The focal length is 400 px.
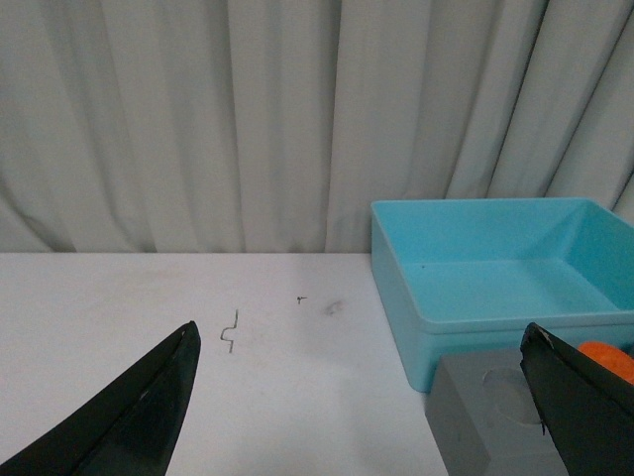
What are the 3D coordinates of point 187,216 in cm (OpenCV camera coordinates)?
(-18.1, -3.9, 55.6)

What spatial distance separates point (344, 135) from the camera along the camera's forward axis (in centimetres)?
48.3

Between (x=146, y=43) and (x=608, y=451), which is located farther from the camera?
(x=146, y=43)

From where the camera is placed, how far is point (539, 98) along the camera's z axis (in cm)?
47.1

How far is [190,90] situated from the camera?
0.459m

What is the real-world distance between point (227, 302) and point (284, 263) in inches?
4.42

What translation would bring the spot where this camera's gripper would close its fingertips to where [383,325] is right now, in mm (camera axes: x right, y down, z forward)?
(71, 76, 371)

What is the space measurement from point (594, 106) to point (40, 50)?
2.133 ft

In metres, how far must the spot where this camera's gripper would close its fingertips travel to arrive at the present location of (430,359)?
0.288

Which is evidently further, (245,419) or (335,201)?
(335,201)

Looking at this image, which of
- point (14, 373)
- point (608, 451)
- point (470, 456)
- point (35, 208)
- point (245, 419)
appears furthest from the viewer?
point (35, 208)

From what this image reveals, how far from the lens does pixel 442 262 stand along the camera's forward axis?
579mm

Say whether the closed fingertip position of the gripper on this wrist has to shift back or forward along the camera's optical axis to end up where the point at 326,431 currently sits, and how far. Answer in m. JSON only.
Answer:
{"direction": "forward", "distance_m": 0.255}

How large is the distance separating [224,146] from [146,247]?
0.706 feet

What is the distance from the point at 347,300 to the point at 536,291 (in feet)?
0.844

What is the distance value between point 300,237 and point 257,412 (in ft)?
0.914

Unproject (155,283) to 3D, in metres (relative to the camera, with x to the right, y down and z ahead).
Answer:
(-0.220, 0.053, 0.538)

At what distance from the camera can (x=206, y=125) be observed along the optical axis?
486 mm

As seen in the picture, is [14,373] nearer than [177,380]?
No

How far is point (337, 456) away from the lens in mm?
337

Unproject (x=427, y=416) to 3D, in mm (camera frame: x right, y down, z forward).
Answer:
(103, 160, 365)

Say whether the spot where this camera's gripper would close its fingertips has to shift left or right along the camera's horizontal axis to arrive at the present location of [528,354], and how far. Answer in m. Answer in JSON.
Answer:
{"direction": "right", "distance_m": 0.044}

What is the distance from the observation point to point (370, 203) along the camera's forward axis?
1.805ft

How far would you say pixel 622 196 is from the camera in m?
0.576

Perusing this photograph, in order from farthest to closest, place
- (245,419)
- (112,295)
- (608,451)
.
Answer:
(112,295) → (245,419) → (608,451)

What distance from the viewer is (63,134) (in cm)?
47.5

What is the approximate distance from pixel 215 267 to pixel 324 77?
0.296 meters
